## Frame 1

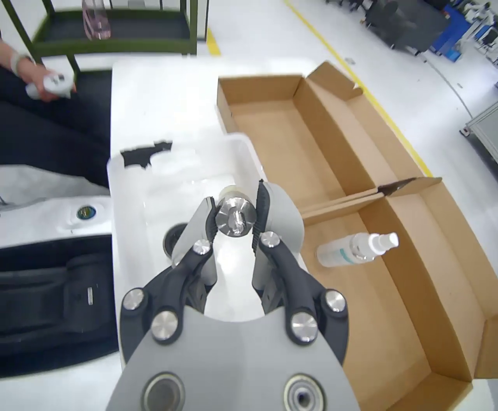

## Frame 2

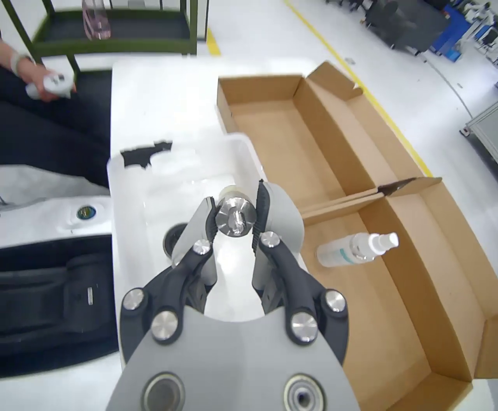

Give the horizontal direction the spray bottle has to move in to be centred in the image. Left
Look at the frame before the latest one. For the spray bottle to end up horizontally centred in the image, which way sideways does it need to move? Left
